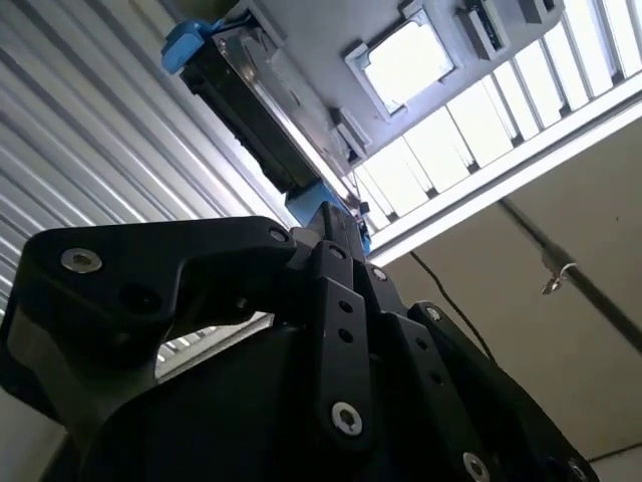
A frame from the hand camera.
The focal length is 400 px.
Input: I need to know if the spot at pixel (x=64, y=335) is closer than 5 cm to the camera.
Output: No.
Input: Tell me how far into the scene the spot at pixel (x=383, y=33) sits, measured from the camera. Measure in cm.
Output: 26.8
Input: What depth would a depth sensor at the camera report for the spot at pixel (x=131, y=37)? Measure in cm.
Output: 27.3
Input: What is the true 3D distance from the spot at pixel (x=285, y=262) to the spot at pixel (x=383, y=33)? Measure in cm.
Output: 22.2
Input: Depth to the spot at pixel (x=371, y=279), please. Measure in cm.
Output: 11.7
Input: Please report the distance between the lens and the spot at pixel (x=20, y=318). Measure in cm.
Output: 6.8
